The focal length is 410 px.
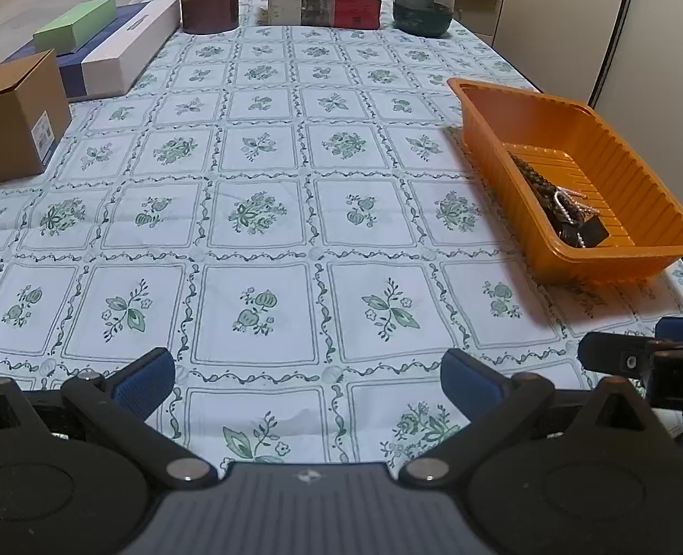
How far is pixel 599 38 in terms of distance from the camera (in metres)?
1.12

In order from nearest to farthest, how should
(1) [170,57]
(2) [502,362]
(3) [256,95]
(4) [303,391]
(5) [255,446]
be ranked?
(5) [255,446], (4) [303,391], (2) [502,362], (3) [256,95], (1) [170,57]

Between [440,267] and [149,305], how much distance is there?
0.21 m

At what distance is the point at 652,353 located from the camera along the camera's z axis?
0.448 feet

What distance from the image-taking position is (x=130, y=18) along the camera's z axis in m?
0.52

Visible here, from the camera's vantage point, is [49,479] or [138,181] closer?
[49,479]

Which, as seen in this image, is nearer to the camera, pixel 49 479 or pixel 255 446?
pixel 49 479

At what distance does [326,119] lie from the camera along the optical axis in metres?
0.42

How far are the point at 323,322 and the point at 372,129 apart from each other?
25.3 centimetres

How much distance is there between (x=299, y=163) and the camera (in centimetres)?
36.4

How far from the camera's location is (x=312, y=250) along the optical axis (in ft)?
0.96

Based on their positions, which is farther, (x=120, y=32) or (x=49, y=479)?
(x=120, y=32)

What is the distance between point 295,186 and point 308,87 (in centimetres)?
21.1

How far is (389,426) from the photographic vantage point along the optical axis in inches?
8.12

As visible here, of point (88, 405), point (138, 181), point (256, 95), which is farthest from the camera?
point (256, 95)

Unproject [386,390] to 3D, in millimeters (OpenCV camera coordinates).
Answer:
(25, 62, 220)

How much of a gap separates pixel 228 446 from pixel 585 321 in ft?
0.86

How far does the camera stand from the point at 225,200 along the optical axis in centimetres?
32.2

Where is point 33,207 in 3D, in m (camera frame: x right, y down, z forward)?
(-0.272, -0.059, 0.285)

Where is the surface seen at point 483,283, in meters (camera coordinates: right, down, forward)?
(0.106, 0.005, 0.293)

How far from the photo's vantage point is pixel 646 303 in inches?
11.58

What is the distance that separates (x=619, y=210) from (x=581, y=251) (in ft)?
0.65

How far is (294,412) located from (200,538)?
0.17 meters
